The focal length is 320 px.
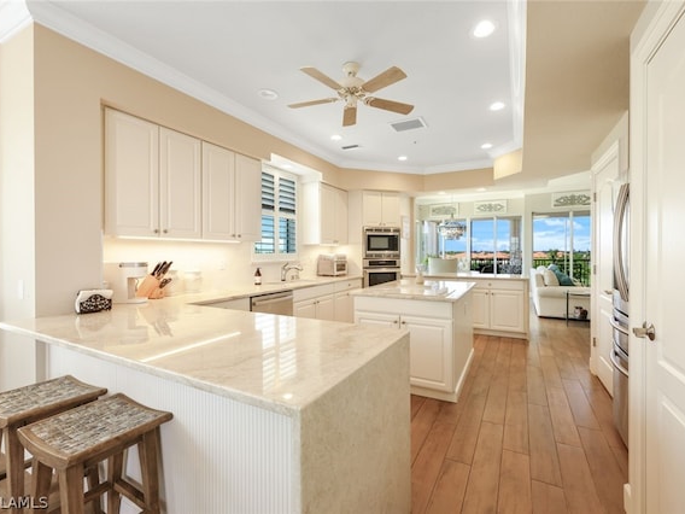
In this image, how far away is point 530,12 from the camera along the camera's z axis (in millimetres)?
1485

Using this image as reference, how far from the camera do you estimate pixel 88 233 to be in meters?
2.23

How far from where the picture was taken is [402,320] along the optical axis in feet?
9.76

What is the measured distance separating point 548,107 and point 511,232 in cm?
643

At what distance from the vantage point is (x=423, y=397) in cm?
293

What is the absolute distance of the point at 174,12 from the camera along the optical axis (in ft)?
6.88

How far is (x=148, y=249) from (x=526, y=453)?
339cm

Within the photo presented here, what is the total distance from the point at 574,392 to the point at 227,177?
13.1 feet

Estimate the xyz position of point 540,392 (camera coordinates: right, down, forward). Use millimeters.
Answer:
(1855, 1263, 2953)

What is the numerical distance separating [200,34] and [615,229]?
10.2 feet

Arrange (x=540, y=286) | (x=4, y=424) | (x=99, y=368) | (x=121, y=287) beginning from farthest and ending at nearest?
(x=540, y=286) → (x=121, y=287) → (x=99, y=368) → (x=4, y=424)

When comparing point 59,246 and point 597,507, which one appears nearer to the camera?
point 597,507

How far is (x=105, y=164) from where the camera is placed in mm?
2402

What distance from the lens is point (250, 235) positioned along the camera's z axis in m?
3.72

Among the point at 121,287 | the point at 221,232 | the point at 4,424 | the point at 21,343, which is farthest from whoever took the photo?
the point at 221,232

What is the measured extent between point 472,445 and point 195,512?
1.76m

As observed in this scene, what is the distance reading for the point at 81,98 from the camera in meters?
2.20

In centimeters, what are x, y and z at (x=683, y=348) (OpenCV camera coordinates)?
(121, 32, 111)

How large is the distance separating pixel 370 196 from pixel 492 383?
3607 millimetres

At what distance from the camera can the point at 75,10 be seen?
6.81ft

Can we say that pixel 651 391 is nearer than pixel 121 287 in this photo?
Yes

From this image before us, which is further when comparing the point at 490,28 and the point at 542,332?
the point at 542,332

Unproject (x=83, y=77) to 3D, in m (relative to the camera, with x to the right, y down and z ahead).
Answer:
(-1.75, -1.22, 2.21)
